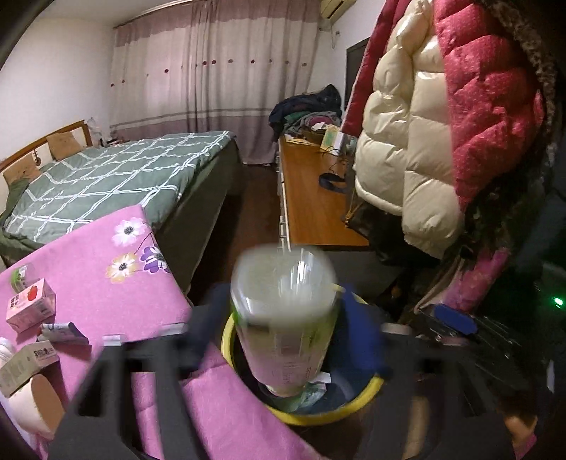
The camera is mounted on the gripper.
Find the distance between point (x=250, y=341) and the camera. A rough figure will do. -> 4 inches, roughly.
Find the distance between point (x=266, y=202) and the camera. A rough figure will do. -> 82 inches, roughly.
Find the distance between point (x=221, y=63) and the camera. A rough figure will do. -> 82 inches, roughly.
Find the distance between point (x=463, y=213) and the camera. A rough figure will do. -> 9 inches, roughly.
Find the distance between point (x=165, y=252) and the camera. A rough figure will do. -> 28 inches, roughly.
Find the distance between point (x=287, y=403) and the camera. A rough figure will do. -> 14 inches, roughly.
